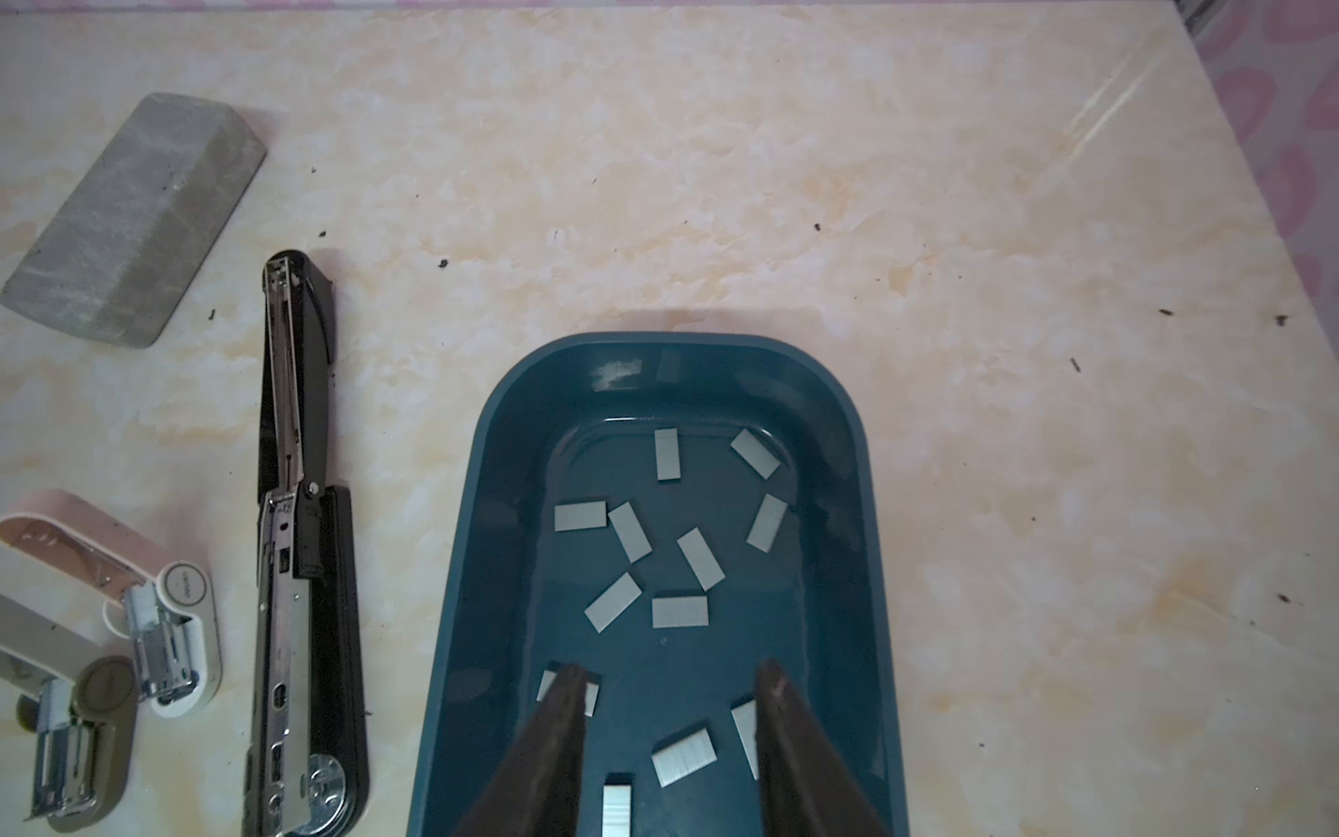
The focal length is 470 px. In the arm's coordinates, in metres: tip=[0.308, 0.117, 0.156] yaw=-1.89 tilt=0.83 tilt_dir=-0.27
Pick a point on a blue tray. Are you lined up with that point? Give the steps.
Blue tray: at (478, 579)
Spot straight below the gripper: (675, 642)
Offset right in the image: about -0.079 m
Offset up in the image: about 0.025 m
Image right, in the arm's axes = (cos(yaw), sin(yaw)) = (cos(-1.89), sin(-1.89)) = (-0.314, -0.949)
Image up, in the arm's axes = (-sin(yaw), cos(yaw)) = (0.949, -0.314)
Move = offset right * image right + offset up * image up = -0.079 * (-0.314, -0.949) + 0.025 * (0.949, -0.314) = (0.049, 0.067) m
New position = tip + move = (0.308, 0.117) + (0.049, 0.067) = (0.357, 0.184) m
Distance to move = sqrt(0.049^2 + 0.067^2) = 0.083 m
Lined up (within 0.02 m)? 0.083 >= 0.02, so no
